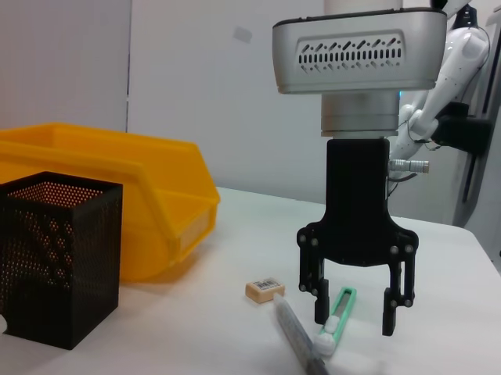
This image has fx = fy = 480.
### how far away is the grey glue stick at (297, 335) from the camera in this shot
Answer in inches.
Looks like 14.9 inches.

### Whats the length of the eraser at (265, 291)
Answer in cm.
I'd guess 3.8 centimeters.

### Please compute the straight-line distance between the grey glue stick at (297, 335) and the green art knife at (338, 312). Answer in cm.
My estimate is 7.0 centimeters.

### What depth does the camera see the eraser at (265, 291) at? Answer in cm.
I'd estimate 44.6 centimeters.

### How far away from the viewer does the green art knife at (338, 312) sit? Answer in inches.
Somewhere near 17.1 inches.

